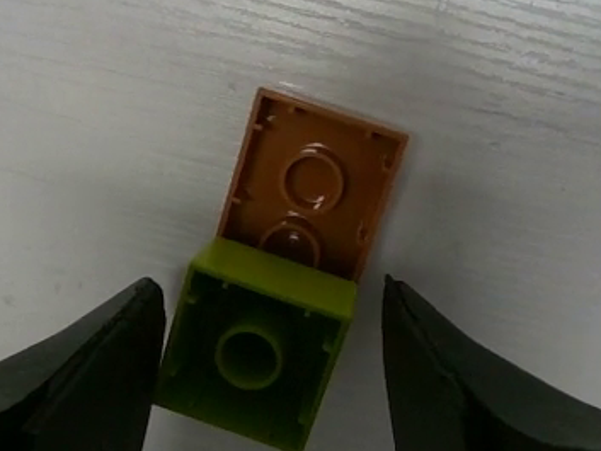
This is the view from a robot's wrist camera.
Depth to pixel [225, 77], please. 0.146 m or so.
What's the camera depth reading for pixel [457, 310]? Somewhere near 0.152 m.
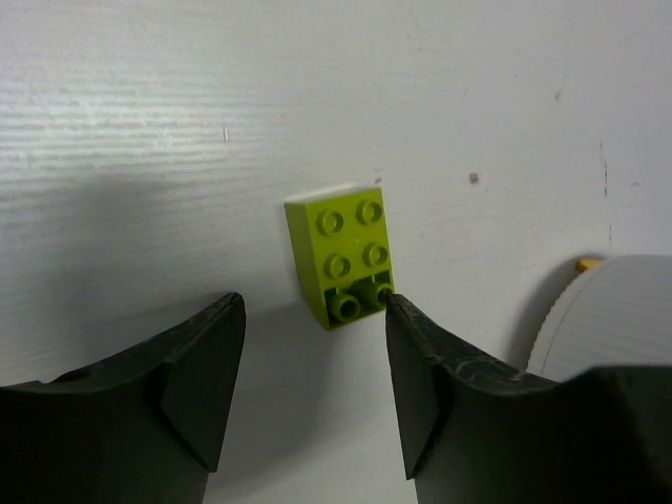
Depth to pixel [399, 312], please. 0.122 m or so.
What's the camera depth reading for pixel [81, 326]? Somewhere near 0.128 m.
